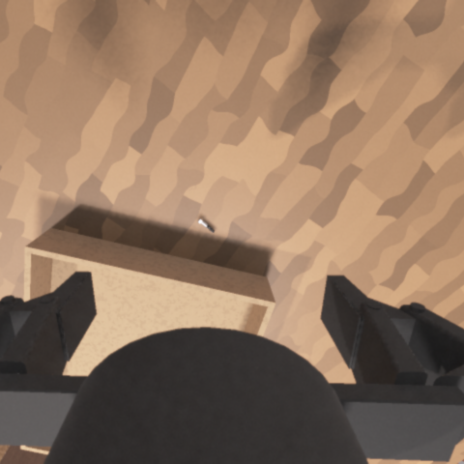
Aiming the tool tip at point column 301, row 327 without moving forward requires 0.09m to the right and 0.11m down.
Point column 430, row 207 is positioned to the gripper's right.
The approach depth from the fingertips to the bolt at column 205, row 224 is about 0.12m.
